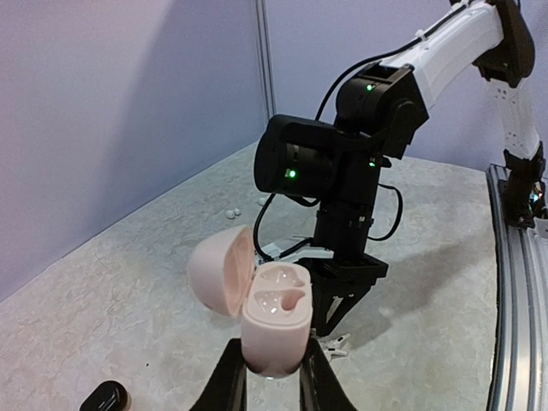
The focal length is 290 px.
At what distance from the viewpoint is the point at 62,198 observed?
47.9 cm

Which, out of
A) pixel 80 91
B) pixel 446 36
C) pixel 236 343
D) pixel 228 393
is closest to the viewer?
pixel 228 393

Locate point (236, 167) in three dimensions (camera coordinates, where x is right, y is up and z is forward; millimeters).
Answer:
(-92, 90, 766)

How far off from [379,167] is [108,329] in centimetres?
39.6

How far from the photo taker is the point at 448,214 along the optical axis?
1.600ft

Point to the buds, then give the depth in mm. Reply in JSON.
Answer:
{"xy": [336, 345], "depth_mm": 294}

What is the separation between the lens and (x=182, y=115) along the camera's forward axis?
69.8cm

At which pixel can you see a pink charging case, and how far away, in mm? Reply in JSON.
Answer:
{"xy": [276, 312], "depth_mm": 77}

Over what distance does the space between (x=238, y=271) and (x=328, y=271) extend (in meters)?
0.200

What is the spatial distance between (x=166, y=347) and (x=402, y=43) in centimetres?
84.2

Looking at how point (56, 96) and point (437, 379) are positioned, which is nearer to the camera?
point (437, 379)

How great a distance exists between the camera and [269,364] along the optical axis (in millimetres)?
76

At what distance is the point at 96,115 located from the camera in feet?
1.663

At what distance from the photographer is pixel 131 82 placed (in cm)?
55.5

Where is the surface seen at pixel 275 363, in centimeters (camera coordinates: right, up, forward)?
(0.1, -4.7, 7.6)

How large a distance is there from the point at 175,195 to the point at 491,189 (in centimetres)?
74.8

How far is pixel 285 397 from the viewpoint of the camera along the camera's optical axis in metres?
0.250

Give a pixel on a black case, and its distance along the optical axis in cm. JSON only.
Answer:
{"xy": [104, 396], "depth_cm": 22.7}

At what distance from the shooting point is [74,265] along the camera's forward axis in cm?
45.8

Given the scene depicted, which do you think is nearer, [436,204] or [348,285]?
[348,285]
